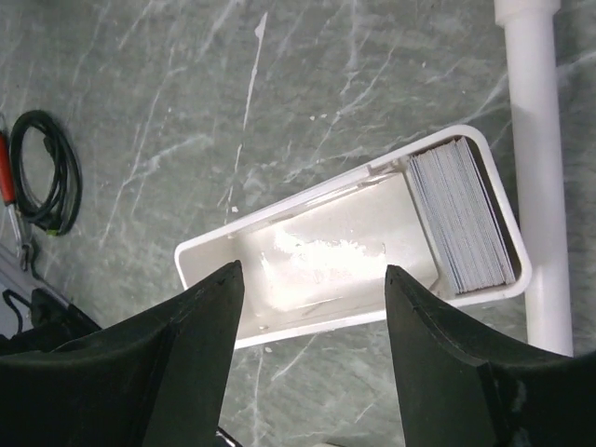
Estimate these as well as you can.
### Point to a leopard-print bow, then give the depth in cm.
I can't find the leopard-print bow in this picture.

### distance from camera to the white tray at (206, 256)?
36.5 centimetres

